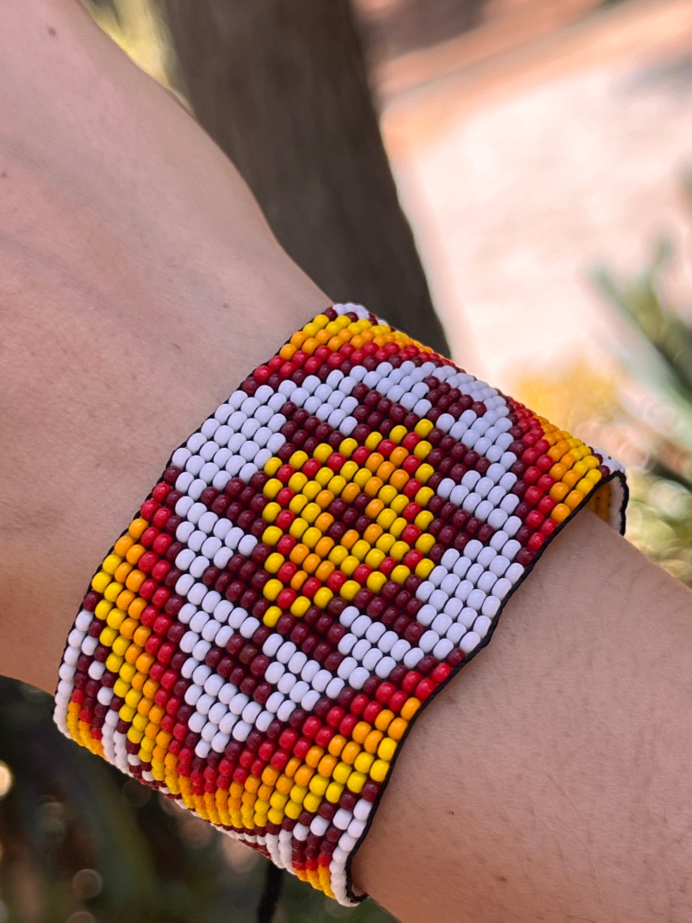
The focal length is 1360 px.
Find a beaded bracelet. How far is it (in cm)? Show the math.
Pixel: (317, 586)
Opposite edges: (156, 784), (474, 379)
Span in the image = sqrt((474 - 156)^2 + (784 - 379)^2) = 515 px
Actual span ≈ 5.9 cm
Distance = focal length * actual span / span in the image = 1360 * 5.9 / 515 = 15.6 cm
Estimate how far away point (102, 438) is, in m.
0.163
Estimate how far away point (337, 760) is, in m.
0.150
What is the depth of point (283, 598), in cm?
15.4
